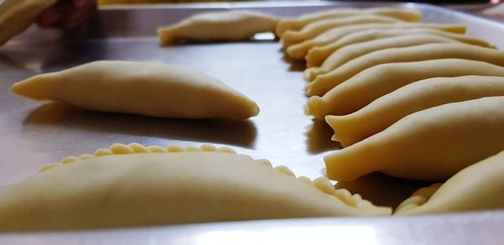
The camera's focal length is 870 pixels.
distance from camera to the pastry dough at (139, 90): 45 centimetres.
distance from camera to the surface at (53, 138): 44 centimetres.
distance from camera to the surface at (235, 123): 45 centimetres.
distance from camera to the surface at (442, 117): 37 centimetres.
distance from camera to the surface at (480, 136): 36 centimetres.
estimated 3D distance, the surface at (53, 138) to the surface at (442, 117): 19 centimetres.
